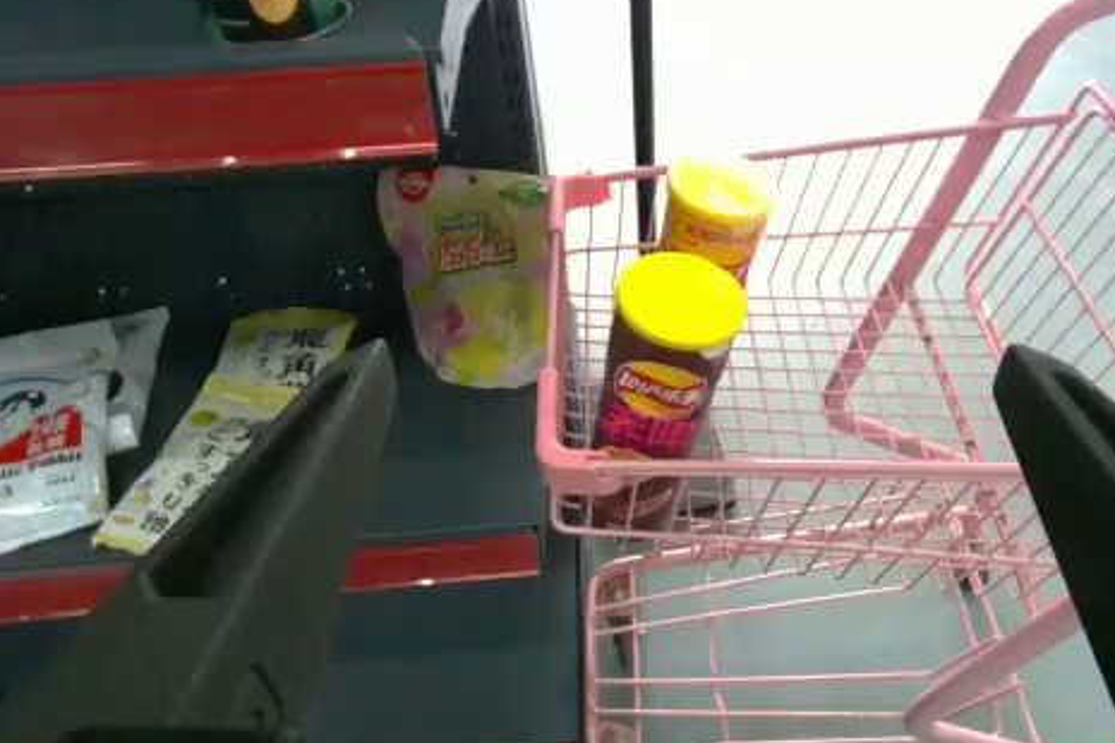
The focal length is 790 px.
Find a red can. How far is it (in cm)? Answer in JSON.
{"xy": [710, 204], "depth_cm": 47.3}
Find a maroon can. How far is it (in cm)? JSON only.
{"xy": [670, 358], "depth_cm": 40.2}
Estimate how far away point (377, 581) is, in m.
0.676
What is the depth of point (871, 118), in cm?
220.5
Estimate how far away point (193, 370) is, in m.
0.795
